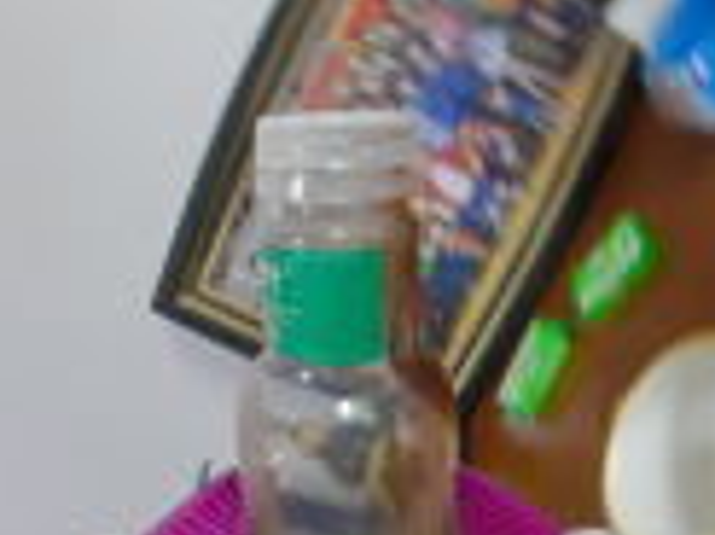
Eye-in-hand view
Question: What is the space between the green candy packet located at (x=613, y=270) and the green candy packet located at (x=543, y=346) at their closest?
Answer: 4 centimeters.

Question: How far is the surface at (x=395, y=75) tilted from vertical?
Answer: 11 degrees.

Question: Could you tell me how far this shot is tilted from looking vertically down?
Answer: 77 degrees.

